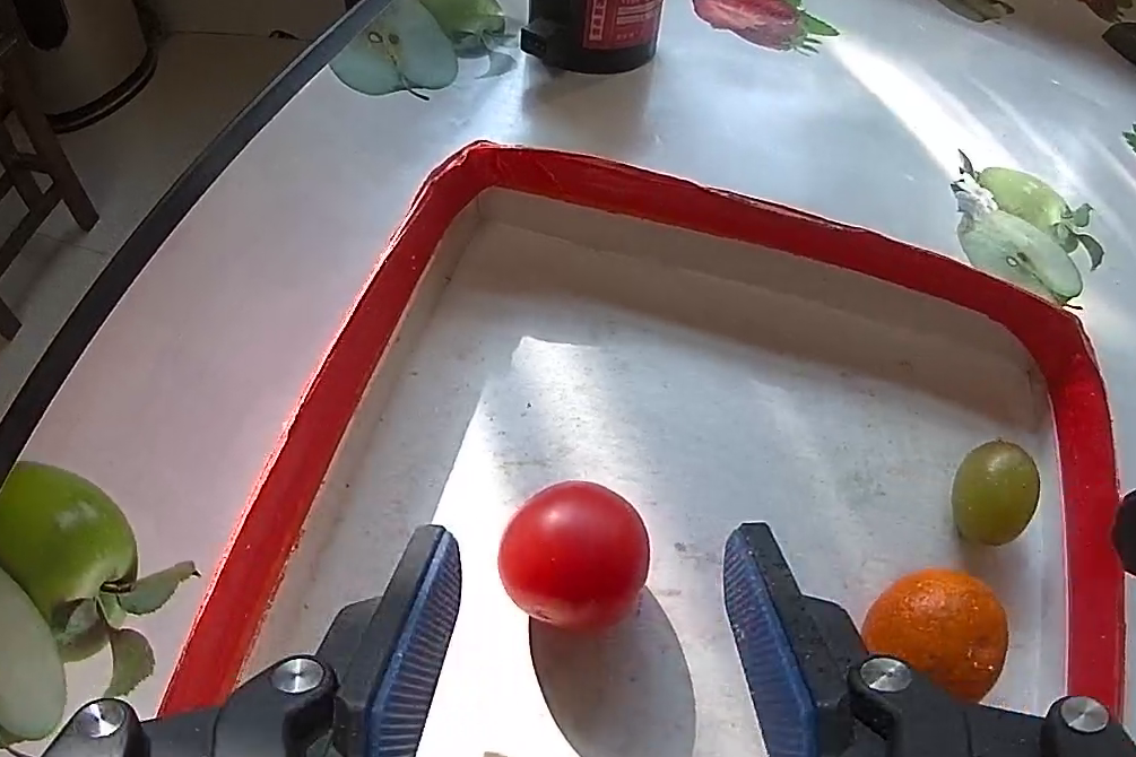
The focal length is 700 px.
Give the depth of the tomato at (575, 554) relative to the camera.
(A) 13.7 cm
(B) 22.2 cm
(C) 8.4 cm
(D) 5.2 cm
(A) 13.7 cm
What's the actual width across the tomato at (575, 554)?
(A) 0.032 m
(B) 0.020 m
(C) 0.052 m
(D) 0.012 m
(A) 0.032 m
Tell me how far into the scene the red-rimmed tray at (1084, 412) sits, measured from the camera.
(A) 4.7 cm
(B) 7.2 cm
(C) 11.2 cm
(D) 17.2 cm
(D) 17.2 cm
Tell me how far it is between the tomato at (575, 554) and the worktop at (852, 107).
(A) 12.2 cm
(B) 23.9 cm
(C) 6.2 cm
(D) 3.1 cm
(B) 23.9 cm
